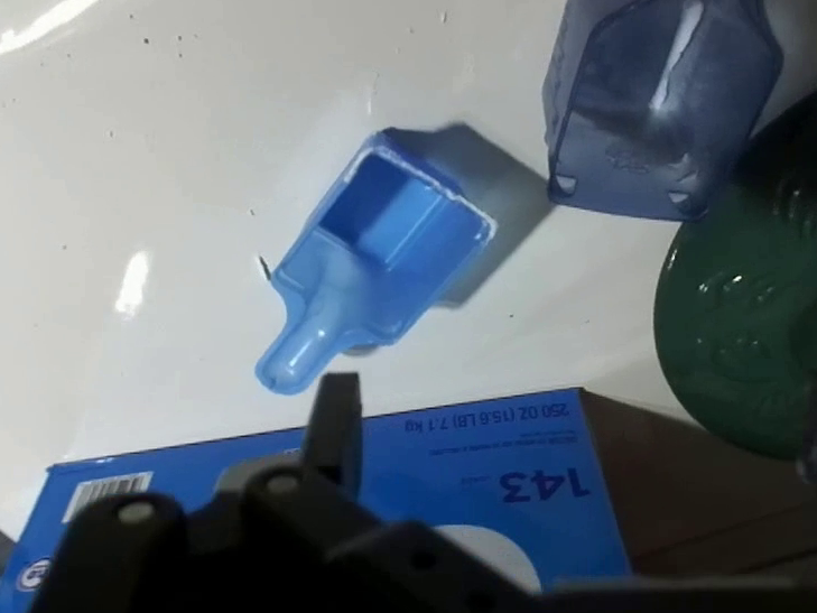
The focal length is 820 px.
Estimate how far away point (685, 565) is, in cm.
52.0
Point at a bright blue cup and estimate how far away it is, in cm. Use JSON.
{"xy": [392, 229], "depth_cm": 36.9}
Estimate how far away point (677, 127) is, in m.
0.27
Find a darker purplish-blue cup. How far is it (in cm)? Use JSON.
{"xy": [661, 90], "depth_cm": 26.7}
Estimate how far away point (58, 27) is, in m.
0.32
